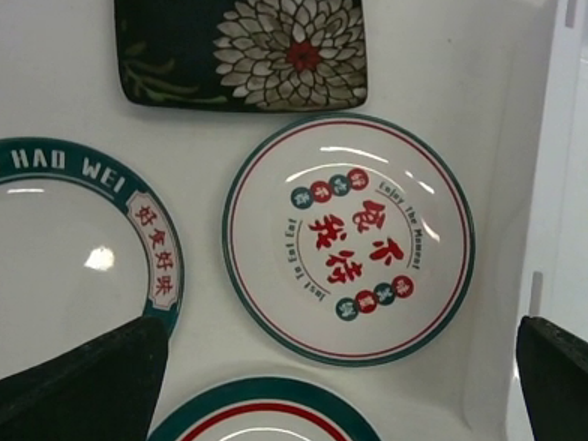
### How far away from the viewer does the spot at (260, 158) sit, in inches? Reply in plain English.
The camera is 18.0 inches from the spot at (260, 158).

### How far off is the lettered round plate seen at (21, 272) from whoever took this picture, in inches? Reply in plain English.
16.6 inches, roughly.

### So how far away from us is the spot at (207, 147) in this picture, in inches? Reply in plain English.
Its depth is about 18.4 inches.

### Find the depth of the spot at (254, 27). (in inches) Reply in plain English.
Depth: 19.5 inches.

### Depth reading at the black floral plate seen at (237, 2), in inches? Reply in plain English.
Looks like 19.7 inches.

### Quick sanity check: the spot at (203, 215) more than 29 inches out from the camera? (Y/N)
N

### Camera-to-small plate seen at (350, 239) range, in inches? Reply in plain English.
Close to 18.2 inches.

